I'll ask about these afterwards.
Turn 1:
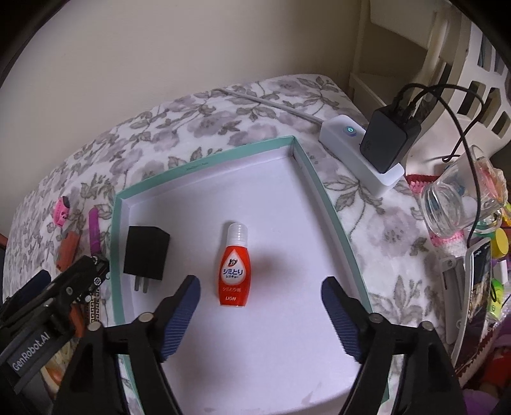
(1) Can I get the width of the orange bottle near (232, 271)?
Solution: 2.7 centimeters
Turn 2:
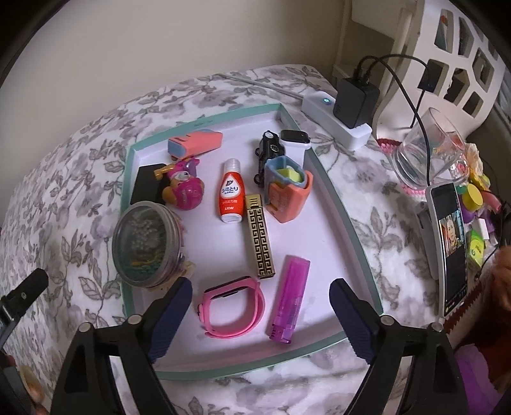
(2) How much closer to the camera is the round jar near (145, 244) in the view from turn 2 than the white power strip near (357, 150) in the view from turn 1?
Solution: 6.1 centimeters
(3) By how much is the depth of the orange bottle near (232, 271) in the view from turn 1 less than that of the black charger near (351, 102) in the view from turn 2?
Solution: 3.2 centimeters
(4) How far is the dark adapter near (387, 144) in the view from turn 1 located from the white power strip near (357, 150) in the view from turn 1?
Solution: 5.1 centimeters
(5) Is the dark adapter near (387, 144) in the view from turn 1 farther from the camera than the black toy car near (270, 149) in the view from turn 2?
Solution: No
